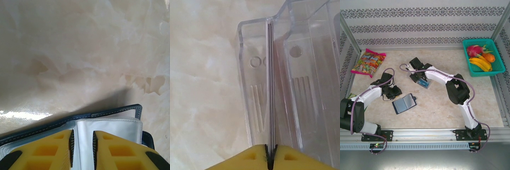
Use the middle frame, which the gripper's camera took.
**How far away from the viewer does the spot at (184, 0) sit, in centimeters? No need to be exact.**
Approx. 15 centimeters

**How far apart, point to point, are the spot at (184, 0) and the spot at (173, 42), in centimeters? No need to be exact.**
Approx. 3 centimeters

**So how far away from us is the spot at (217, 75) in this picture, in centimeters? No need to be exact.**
Approx. 15 centimeters

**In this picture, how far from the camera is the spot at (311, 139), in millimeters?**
Approx. 140 millimeters

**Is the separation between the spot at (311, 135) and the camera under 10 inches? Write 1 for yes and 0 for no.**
1

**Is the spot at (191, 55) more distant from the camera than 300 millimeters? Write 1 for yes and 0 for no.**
0

